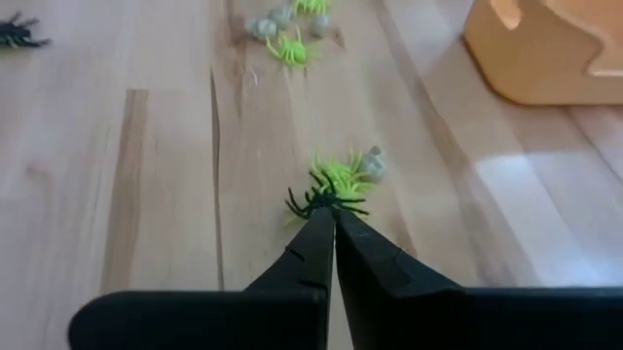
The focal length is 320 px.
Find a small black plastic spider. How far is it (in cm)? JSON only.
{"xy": [325, 199], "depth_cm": 14.7}
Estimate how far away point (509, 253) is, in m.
0.150
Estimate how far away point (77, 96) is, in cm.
16.0
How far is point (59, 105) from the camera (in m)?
0.156
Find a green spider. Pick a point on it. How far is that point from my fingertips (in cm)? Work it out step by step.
Where the fingertips would meet: pixel (340, 225), depth ~ 10.9 cm
Green spider: pixel (293, 53), depth ~ 19.7 cm
Forward = object depth - fingertip depth = 19.7 - 10.9 = 8.8 cm
Right of the fingertips ~ -2.1 cm
Down from the fingertips ~ -9.2 cm
Straight-line distance = sqrt(forward**2 + right**2 + down**2) = sqrt(8.8**2 + (-2.1)**2 + (-9.2)**2) = 12.9 cm
